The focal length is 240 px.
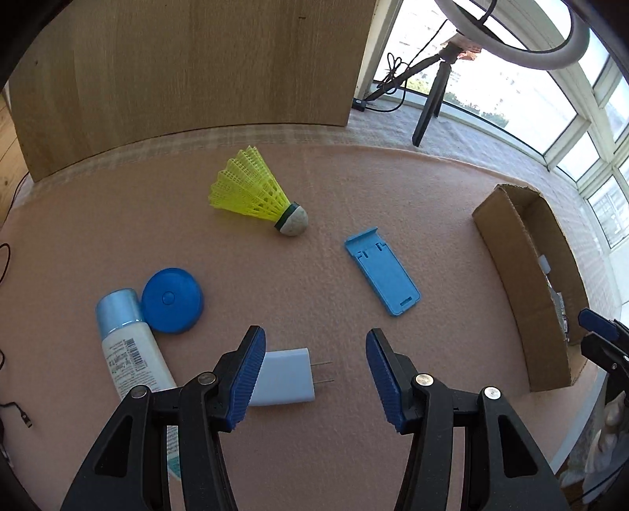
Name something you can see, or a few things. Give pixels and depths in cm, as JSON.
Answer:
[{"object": "white charger", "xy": [285, 379], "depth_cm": 13.6}, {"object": "desk", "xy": [315, 451], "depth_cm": 13.5}]

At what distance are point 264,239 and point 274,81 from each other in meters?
0.205

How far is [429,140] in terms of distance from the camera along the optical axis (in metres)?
0.340

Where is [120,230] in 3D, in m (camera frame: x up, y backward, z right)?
(0.036, -0.177, -0.190)

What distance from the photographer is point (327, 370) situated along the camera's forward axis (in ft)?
0.538

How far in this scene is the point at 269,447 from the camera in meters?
0.132

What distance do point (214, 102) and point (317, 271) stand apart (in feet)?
0.805

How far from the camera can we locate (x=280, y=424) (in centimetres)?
14.1

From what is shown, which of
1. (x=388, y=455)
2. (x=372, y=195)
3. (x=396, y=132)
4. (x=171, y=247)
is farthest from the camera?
(x=396, y=132)

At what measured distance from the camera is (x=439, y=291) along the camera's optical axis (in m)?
0.209

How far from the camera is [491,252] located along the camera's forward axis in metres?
0.243

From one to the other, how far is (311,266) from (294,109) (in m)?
0.217

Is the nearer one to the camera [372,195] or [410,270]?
[410,270]

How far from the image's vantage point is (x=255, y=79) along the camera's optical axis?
21.8 centimetres

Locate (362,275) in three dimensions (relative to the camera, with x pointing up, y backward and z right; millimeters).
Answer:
(-6, -202, 40)

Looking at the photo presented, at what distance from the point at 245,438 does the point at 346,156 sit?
0.297m

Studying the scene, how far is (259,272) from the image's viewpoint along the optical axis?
18.7 centimetres

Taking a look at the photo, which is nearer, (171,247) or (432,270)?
(171,247)
